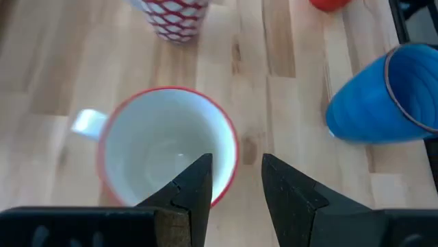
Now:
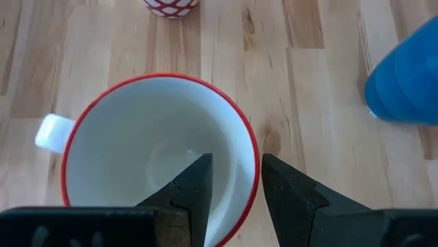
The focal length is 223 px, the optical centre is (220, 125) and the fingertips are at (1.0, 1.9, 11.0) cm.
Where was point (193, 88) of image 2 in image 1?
[195, 99]
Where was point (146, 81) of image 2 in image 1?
[161, 92]
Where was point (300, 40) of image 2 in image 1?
[277, 70]
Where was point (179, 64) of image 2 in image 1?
[178, 81]
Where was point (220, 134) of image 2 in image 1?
[211, 139]
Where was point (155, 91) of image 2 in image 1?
[168, 101]
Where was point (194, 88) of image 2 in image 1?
[196, 100]
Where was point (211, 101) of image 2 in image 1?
[208, 111]
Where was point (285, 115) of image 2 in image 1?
[262, 129]
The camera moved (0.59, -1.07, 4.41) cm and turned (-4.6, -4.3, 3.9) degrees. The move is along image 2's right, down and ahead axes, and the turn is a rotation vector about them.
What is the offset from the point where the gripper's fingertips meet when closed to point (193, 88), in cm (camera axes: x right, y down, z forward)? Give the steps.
Match in image 1: (195, 99)
Lens distortion: small
Corrected for the turn = (195, 99) rotated by (4.6, 4.3, -3.9) degrees = (209, 82)
Disparity in x = 209 − 193 = 16 px
Pixels from centre = 209 − 220 = -11 px
Depth = (focal length × move right − pixels from centre × move ahead) / disparity = (223 × 0.59 − (-11) × 4.41) / 16 = (131.57 − (-48.51)) / 16 = 180.08 / 16 = 11.3 cm
Right of the camera = (x − centre x) × depth / focal length = (193 − 220) × 11.3 / 223 = -1.4 cm
Down from the camera = (y − centre y) × depth / focal length = (88 − 125) × 11.3 / 223 = -1.9 cm
Offset = (right, down, depth) − fingertips = (-1.4, -1.9, 11.3) − (1.0, 1.9, 11.0) = (-2.4, -3.8, 0.3) cm
Would the fingertips close on that exact spot? no
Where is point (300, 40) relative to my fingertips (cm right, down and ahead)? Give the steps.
Match in image 1: (277, 70)
Lens distortion: small
Corrected for the turn = (277, 70) rotated by (4.6, 4.3, -3.9) degrees = (292, 45)
Disparity in x = 292 − 300 = -8 px, too small to triangulate
Estimated depth ≈ 23.6 cm
Right of the camera = (x − centre x) × depth / focal length = (300 − 220) × 23.6 / 223 = 8.5 cm
Down from the camera = (y − centre y) × depth / focal length = (40 − 125) × 23.6 / 223 = -9.0 cm
Offset = (right, down, depth) − fingertips = (8.5, -9.0, 23.6) − (1.0, 1.9, 11.0) = (7.5, -10.9, 12.6) cm
Would the fingertips close on that exact spot? no
